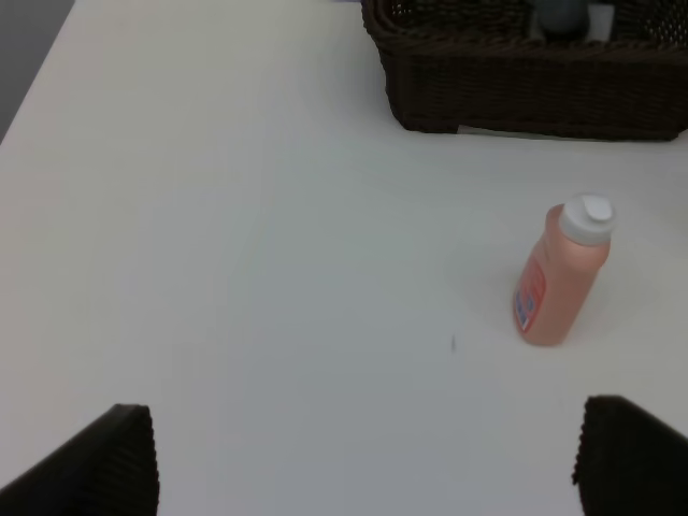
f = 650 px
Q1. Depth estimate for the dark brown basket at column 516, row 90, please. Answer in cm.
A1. That's 48.0 centimetres.

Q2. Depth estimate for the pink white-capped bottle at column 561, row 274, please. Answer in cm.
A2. That's 35.1 centimetres.

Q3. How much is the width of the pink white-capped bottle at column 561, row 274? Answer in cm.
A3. About 3.9 centimetres, judging by the image.

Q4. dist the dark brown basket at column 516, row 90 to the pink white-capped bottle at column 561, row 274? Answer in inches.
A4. 7.3 inches or so.

